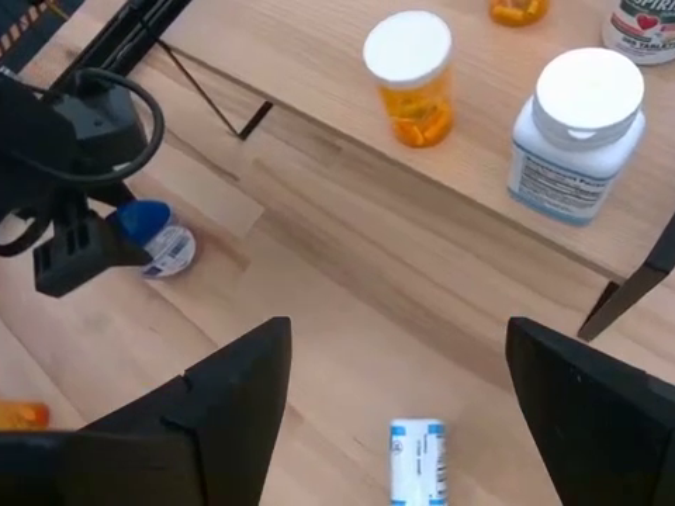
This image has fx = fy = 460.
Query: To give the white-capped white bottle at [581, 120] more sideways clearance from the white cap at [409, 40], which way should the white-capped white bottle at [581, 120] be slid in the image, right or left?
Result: right
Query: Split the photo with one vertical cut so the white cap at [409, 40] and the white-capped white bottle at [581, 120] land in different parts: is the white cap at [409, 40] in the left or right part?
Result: left
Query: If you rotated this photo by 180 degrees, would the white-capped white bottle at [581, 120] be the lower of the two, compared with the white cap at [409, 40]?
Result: no
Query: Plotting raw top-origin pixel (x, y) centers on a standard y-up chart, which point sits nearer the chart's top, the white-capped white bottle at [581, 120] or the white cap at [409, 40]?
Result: the white-capped white bottle
